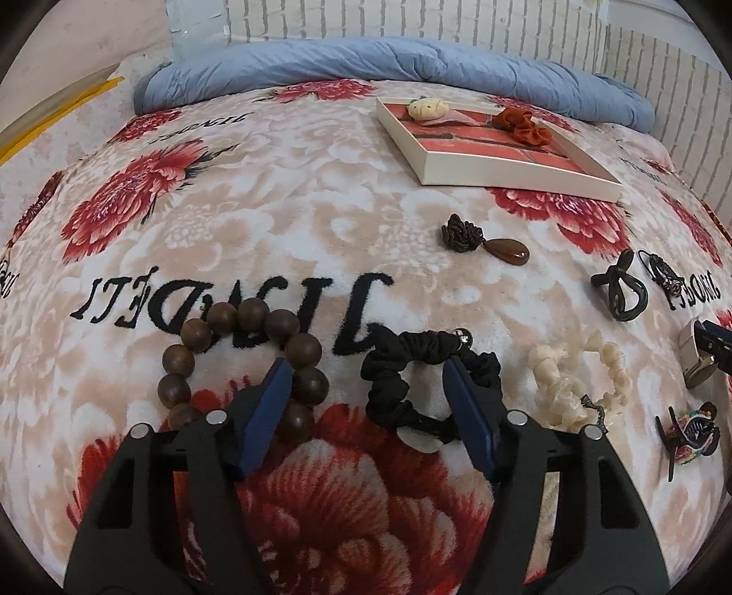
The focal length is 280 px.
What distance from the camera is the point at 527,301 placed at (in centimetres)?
17.2

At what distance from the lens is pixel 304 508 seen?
91 millimetres

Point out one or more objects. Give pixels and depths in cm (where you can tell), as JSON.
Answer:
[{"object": "dark brown bead bracelet", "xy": [242, 361]}, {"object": "blue-grey quilt", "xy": [411, 63], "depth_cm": 61.3}, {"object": "white brick-patterned wall", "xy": [411, 18]}, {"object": "shallow box", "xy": [517, 176], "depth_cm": 24.9}, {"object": "blanket", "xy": [284, 219], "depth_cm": 21.3}, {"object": "black scrunchie", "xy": [425, 380], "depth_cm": 13.5}]

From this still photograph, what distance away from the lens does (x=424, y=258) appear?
193 mm

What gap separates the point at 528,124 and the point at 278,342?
0.475 metres

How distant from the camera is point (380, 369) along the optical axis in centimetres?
12.5

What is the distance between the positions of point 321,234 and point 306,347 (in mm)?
96

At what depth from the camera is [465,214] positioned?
0.751 ft

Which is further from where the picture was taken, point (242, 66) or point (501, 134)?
point (242, 66)

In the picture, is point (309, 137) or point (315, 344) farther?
point (309, 137)

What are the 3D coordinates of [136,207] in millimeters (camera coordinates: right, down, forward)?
(-268, -98, 238)

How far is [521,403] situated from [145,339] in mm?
225

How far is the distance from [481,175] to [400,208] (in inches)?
3.85

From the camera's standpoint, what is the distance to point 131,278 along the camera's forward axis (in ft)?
0.572

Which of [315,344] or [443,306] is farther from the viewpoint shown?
[443,306]

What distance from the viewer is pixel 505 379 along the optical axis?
0.441 ft

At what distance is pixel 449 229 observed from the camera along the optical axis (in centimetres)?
19.7

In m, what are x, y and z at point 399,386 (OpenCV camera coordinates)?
(0.015, 0.042, 0.119)
